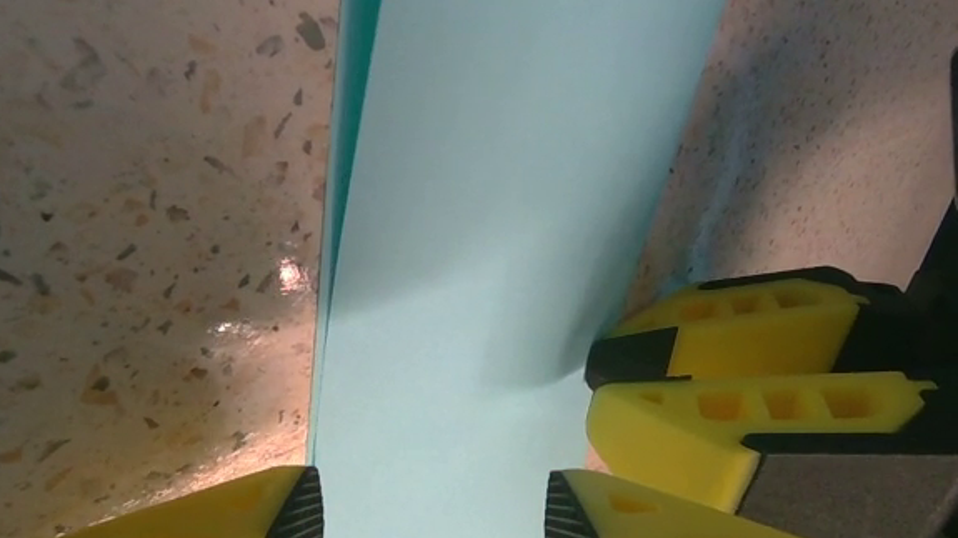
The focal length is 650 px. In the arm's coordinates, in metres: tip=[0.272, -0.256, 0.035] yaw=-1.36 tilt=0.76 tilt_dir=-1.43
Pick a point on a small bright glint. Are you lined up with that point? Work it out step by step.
Small bright glint: at (289, 275)
Where the gripper would land if lowered vertically: (327, 405)
Gap right in the picture ≈ -0.004 m
Gap up in the picture ≈ 0.028 m
Picture right, in the arm's axes = (cos(yaw), sin(yaw)) = (cos(-1.36), sin(-1.36)) = (0.209, -0.978)
Picture up, in the arm's axes = (-sin(yaw), cos(yaw)) = (0.978, 0.209)
Move = gap right × picture right + gap up × picture up = -0.004 × (0.209, -0.978) + 0.028 × (0.978, 0.209) = (0.027, 0.010) m
New position = tip + move = (0.272, -0.256) + (0.027, 0.010) = (0.299, -0.246) m
Distance to move = √(0.027² + 0.010²) = 0.029 m
Lined up (within 0.02 m)? 0.029 ≥ 0.02, so no
